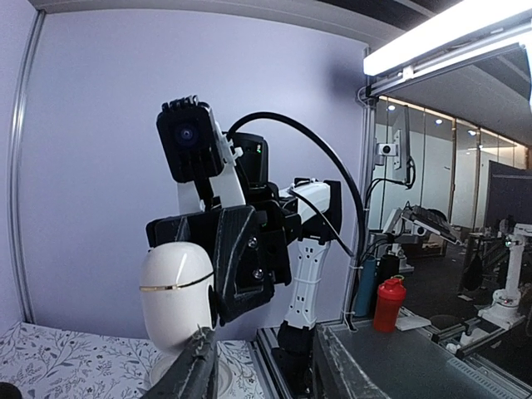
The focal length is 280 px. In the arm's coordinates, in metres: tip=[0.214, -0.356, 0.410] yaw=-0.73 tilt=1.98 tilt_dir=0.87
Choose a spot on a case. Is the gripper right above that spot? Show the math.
Case: at (175, 294)
Where the gripper would land: below the image
Offset right in the image ~ -0.030 m
Offset up in the image ~ -0.007 m, ignoring height (the point only appears above the landing spot because of the viewpoint)
Image right, in the arm's axes = (cos(yaw), sin(yaw)) = (cos(-0.73), sin(-0.73)) = (0.745, -0.667)
Image up, in the arm's axes = (-sin(yaw), cos(yaw)) = (0.667, 0.745)
Move = offset right * image right + offset up * image up = -0.030 * (0.745, -0.667) + (-0.007) * (0.667, 0.745) = (-0.027, 0.015) m
New position = tip + move = (0.214, -0.356) + (-0.027, 0.015) = (0.187, -0.341) m
Distance to move = sqrt((-0.027)**2 + 0.015**2) = 0.031 m
Lined up (within 0.02 m)? 0.031 >= 0.02, so no
